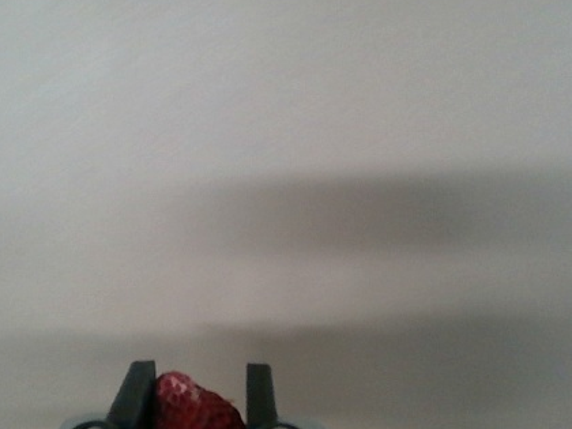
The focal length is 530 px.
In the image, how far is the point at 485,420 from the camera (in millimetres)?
223

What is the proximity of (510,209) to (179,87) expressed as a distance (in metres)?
0.135

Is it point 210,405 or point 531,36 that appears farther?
point 531,36

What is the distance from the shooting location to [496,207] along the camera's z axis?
209mm

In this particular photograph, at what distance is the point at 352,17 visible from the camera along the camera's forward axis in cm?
19.8

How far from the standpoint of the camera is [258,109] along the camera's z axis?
203 millimetres

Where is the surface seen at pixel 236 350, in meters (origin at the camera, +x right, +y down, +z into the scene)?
(-0.021, 0.056, 0.217)

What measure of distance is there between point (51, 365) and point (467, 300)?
0.175 metres

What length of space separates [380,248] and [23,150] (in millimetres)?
149

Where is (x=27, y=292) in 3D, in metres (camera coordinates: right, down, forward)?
(-0.109, 0.033, 0.214)

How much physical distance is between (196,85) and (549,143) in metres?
0.135

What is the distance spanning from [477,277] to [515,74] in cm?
7.8

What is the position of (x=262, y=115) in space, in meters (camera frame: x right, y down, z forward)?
(-0.010, -0.038, 0.203)

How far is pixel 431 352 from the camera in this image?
0.715 feet

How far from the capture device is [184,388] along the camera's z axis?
14.0 cm

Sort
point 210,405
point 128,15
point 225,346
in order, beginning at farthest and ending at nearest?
point 225,346 → point 128,15 → point 210,405

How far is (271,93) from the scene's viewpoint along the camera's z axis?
0.662 ft

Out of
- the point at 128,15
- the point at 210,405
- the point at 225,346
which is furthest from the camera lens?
the point at 225,346

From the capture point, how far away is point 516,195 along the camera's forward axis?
208 millimetres

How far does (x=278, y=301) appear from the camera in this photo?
214 mm

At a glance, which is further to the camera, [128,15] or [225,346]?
[225,346]

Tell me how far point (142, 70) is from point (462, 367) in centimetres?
17.3
